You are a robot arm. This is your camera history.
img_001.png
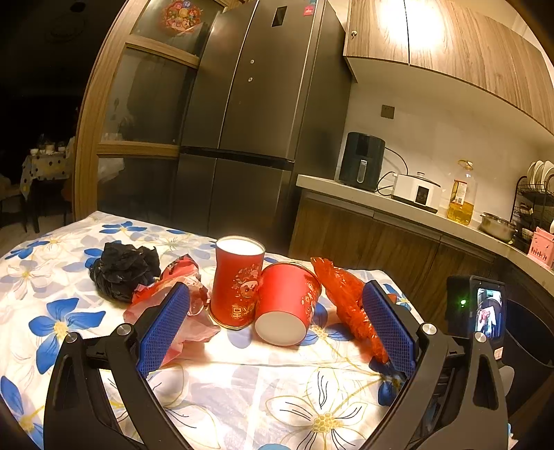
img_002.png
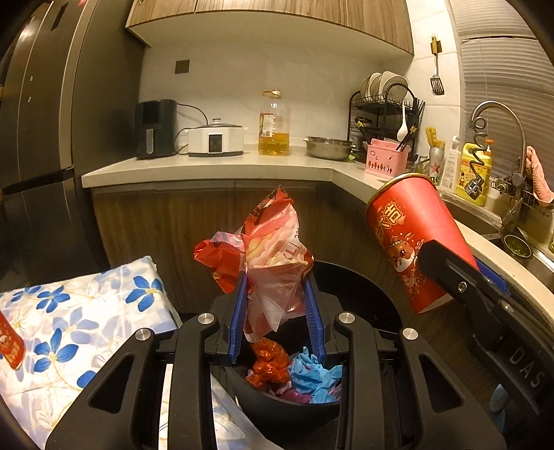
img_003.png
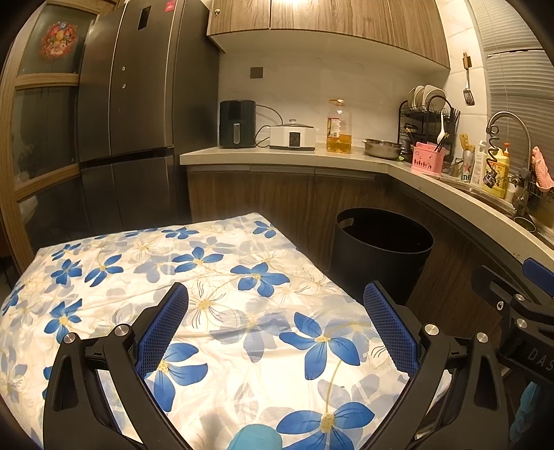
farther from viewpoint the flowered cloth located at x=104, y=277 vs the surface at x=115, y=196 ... surface at x=115, y=196
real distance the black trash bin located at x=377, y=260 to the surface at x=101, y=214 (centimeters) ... 133.8
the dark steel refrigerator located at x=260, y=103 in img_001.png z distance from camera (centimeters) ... 77.2
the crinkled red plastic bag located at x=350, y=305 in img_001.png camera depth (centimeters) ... 22.3
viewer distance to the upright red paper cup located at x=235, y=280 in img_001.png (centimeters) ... 20.1
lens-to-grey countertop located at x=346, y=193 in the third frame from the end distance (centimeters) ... 78.2
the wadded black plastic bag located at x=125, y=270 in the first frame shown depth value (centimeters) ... 17.4
